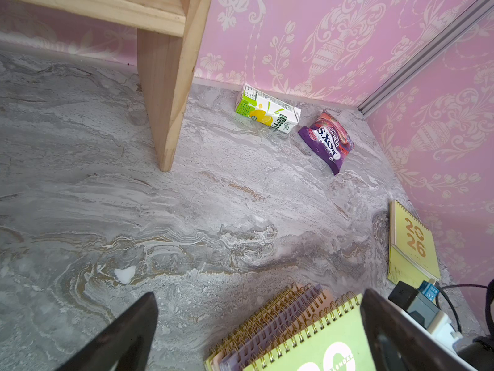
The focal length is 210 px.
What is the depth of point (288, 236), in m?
0.371
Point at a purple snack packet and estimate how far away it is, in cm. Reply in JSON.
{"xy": [325, 137], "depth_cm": 49.3}
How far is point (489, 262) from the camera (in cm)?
55.5
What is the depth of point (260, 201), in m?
0.374
